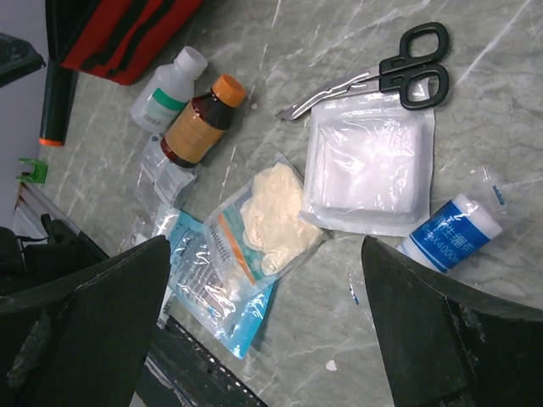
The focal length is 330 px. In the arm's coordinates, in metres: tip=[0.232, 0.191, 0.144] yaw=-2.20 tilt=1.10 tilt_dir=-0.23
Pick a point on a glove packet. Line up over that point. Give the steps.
Glove packet: pixel (267, 220)
Where the gripper would land: (376, 239)
Gap right in the picture ≈ -0.096 m
Gap up in the picture ≈ 0.015 m
Picture right, in the arm's axes = (cos(yaw), sin(yaw)) = (cos(-2.20), sin(-2.20)) = (-0.589, -0.808)
Picture up, in the arm's axes = (-sin(yaw), cos(yaw)) = (0.808, -0.589)
Move = gap right × picture right + gap up × picture up = -0.096 × (-0.589, -0.808) + 0.015 × (0.808, -0.589) = (0.069, 0.069) m
New position = tip + move = (0.232, 0.191) + (0.069, 0.069) = (0.301, 0.260) m
Length of the move = √(0.069² + 0.069²) = 0.098 m
Lined up already (within 0.02 m)? 0.098 ≥ 0.02, so no
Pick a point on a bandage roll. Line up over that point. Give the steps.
Bandage roll: pixel (449, 229)
Where the gripper would land: (376, 239)
Gap right in the picture ≈ 0.056 m
Gap up in the picture ≈ 0.007 m
Picture right, in the arm's axes = (cos(yaw), sin(yaw)) = (cos(-2.20), sin(-2.20)) = (-0.589, -0.808)
Picture up, in the arm's axes = (-sin(yaw), cos(yaw)) = (0.808, -0.589)
Move = gap right × picture right + gap up × picture up = 0.056 × (-0.589, -0.808) + 0.007 × (0.808, -0.589) = (-0.027, -0.049) m
New position = tip + move = (0.232, 0.191) + (-0.027, -0.049) = (0.205, 0.142) m
Length of the move = √((-0.027)² + (-0.049)²) = 0.056 m
Lined up already (within 0.02 m)? 0.056 ≥ 0.02, so no
